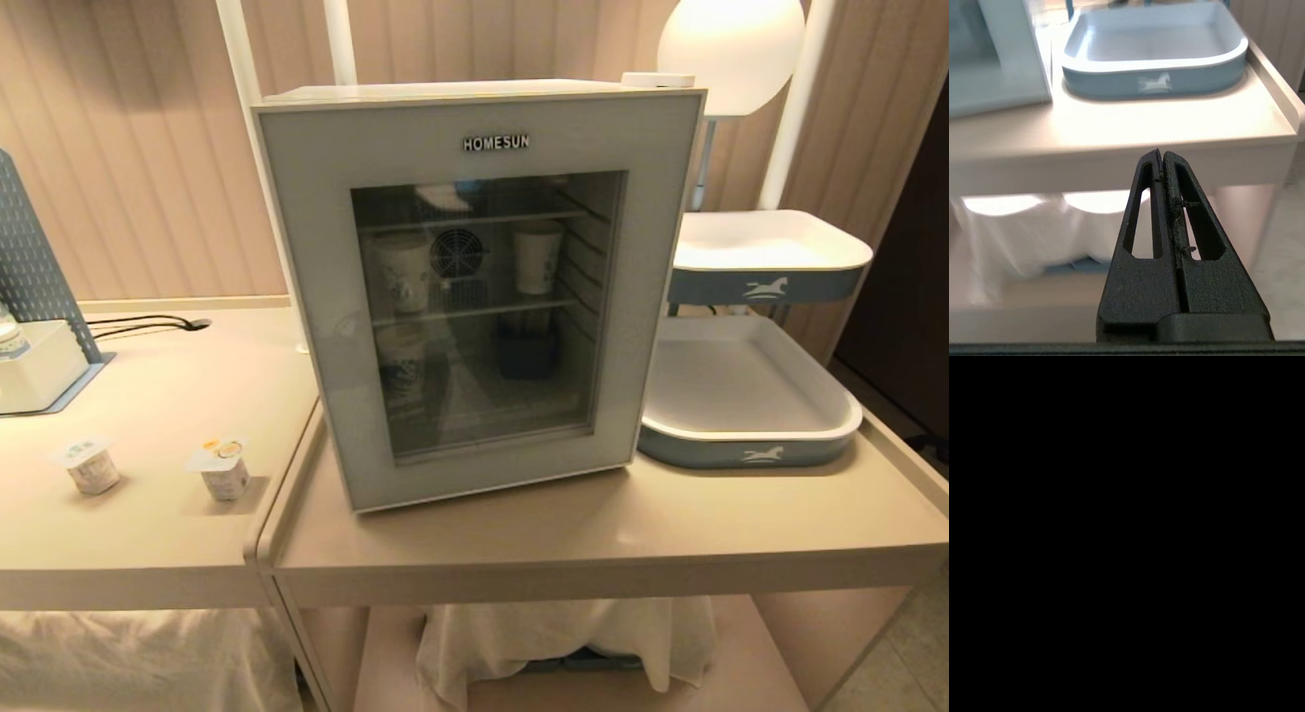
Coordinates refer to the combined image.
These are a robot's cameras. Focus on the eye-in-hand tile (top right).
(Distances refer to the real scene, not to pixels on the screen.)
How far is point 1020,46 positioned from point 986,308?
26.21 inches

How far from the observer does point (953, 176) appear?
49.7 centimetres

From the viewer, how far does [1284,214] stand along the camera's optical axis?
1448mm

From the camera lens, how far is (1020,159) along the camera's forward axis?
0.476 m

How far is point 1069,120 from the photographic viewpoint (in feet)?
1.709

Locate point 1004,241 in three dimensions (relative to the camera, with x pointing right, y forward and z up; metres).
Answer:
(-0.292, 0.778, -0.153)

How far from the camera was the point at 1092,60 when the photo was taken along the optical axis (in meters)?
0.682

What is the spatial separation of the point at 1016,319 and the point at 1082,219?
1.245 feet

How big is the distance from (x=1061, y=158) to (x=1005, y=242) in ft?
1.326

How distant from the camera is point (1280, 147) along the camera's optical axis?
46.6 cm

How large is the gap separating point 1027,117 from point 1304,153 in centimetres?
159.8

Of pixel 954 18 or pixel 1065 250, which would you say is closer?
pixel 954 18

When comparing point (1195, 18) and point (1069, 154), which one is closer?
point (1069, 154)

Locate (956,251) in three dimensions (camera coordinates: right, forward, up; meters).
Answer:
(-0.498, 0.956, -0.215)

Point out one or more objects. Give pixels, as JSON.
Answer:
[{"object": "grey-blue tray", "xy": [1154, 55]}]

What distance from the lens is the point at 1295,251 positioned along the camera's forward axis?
131.6 centimetres

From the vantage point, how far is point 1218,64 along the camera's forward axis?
1.692 feet

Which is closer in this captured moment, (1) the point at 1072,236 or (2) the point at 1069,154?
(2) the point at 1069,154
